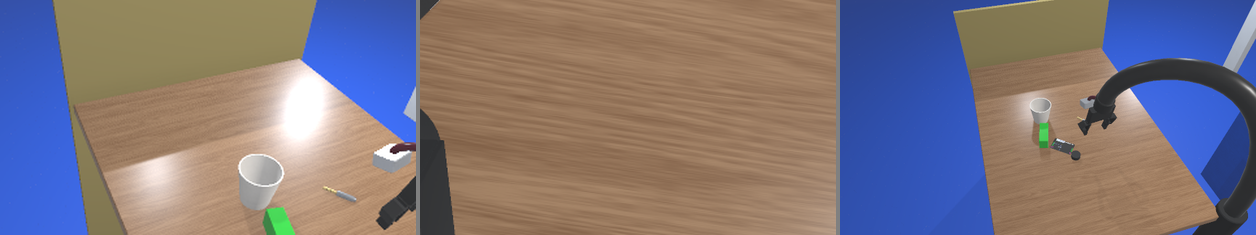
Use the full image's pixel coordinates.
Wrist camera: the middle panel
**Question:** Could you estimate how far the spot at (824,208) is from the camera? Reply in plain English.
**Answer:** About 197 mm.

**Question:** Find the depth of the spot at (489,228). Reply in plain English.
**Answer:** I'd estimate 199 mm.

**Question:** Measure the spot at (489,228) to the spot at (701,134), straight line. Reply in plain English.
**Answer:** Somewhere around 82 mm.

**Question:** How far away does the spot at (701,134) sit from the point where this was shot? Reply in plain English.
**Answer:** Its depth is about 188 mm.

